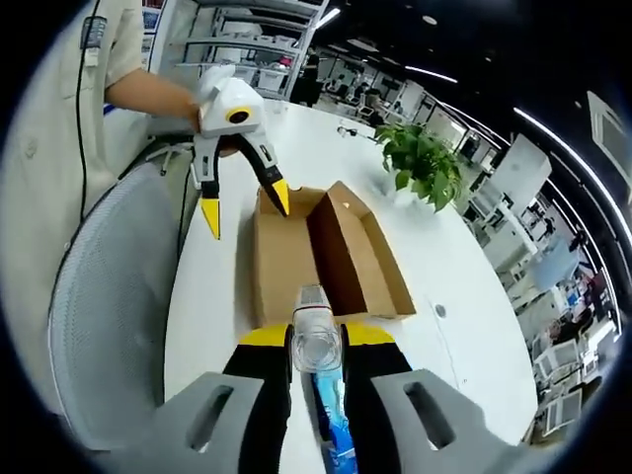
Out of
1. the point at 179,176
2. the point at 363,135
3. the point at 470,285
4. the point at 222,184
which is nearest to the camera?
the point at 222,184

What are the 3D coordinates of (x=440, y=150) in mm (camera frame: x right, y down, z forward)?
(392, -263, 537)

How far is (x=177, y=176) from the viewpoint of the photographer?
4.970ft

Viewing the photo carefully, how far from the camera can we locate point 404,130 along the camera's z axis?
0.614 meters

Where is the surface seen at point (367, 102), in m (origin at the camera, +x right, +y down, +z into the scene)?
(1.447, -3.753, 4.967)

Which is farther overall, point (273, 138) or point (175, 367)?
point (273, 138)

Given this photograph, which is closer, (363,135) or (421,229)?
(421,229)

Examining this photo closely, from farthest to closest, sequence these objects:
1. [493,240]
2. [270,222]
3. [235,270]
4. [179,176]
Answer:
[493,240], [179,176], [270,222], [235,270]

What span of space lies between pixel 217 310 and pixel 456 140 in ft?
22.176

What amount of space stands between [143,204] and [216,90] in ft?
0.737

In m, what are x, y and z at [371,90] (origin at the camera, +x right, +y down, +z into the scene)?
(1.658, -4.347, 5.073)

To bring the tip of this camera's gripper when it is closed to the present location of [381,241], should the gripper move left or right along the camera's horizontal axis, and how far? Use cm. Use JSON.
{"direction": "right", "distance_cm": 14.6}

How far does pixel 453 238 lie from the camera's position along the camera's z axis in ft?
2.431

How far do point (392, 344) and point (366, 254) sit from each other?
393 mm

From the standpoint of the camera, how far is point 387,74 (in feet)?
16.086

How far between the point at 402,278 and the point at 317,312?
34.7 cm

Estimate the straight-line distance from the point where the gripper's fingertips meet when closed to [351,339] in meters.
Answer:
0.040

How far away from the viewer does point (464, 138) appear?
4.460 metres

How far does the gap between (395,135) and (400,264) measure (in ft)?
1.433

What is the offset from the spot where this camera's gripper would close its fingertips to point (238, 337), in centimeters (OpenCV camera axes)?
(-13.3, 10.5, 15.0)

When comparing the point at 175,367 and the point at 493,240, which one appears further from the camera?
the point at 493,240

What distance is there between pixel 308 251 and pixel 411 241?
355 millimetres

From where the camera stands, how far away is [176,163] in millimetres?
1623

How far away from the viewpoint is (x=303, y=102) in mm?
2385

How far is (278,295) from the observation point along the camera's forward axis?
35.0 cm

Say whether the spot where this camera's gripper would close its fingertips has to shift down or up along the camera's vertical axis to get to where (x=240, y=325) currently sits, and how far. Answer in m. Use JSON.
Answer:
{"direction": "down", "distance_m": 0.091}

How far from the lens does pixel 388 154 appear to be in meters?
0.652
